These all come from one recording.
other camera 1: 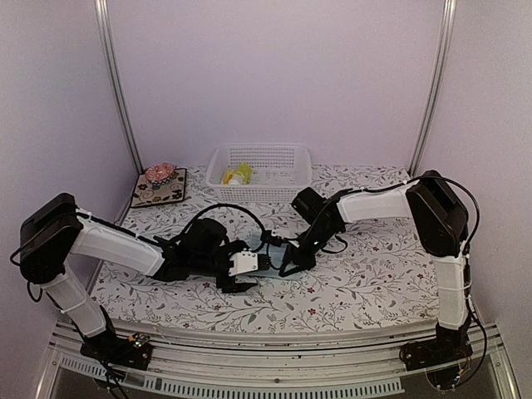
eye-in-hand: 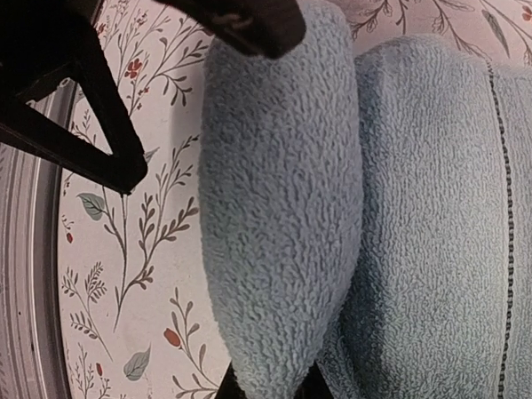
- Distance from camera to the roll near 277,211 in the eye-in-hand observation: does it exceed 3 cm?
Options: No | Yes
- Yes
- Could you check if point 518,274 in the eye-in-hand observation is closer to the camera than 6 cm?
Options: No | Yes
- No
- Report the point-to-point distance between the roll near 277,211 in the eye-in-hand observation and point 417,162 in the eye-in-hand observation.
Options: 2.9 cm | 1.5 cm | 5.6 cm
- 5.6 cm
